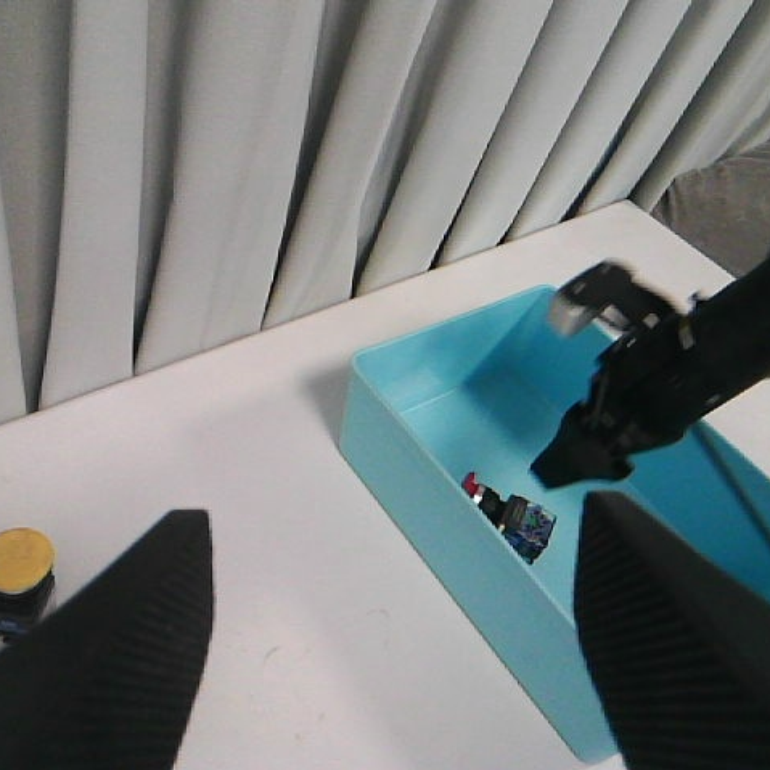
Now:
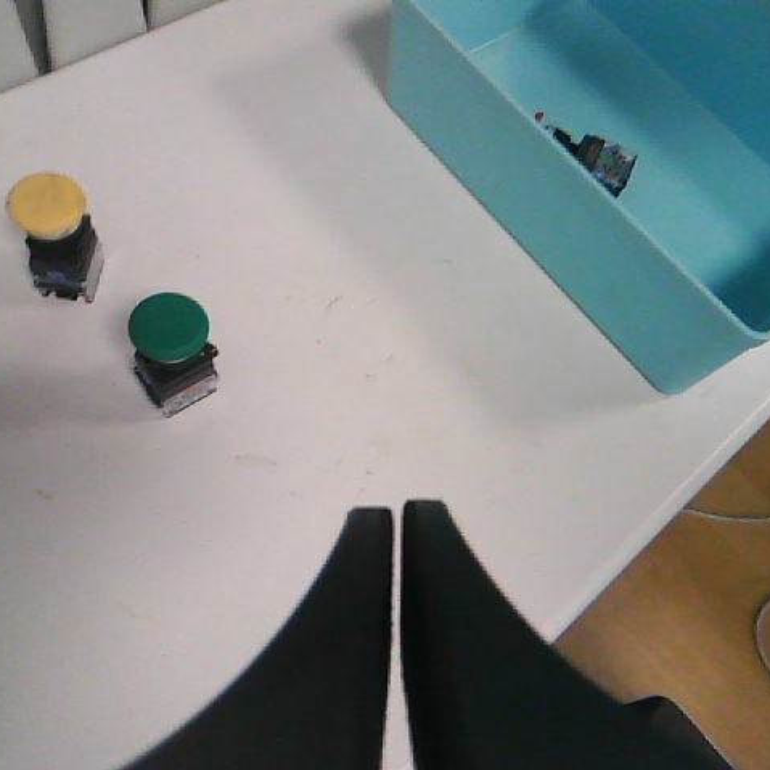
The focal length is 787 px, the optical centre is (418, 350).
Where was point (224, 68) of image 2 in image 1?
[196, 414]
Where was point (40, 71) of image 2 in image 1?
[29, 410]
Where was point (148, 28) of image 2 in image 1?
[134, 374]
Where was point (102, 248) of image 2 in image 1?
[55, 589]
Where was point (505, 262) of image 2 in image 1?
[437, 614]
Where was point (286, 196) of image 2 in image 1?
[238, 539]
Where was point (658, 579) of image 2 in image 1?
out of view
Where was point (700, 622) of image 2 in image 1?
out of view
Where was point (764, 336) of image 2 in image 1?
hidden
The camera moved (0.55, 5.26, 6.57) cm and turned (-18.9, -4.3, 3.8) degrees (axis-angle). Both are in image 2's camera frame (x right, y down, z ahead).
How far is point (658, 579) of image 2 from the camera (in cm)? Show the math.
Same point in image 1: out of view, so can't triangulate
Depth by eye ≈ 125.9 cm
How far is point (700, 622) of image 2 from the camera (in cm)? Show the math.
Same point in image 1: out of view, so can't triangulate
Depth by eye ≈ 124.1 cm
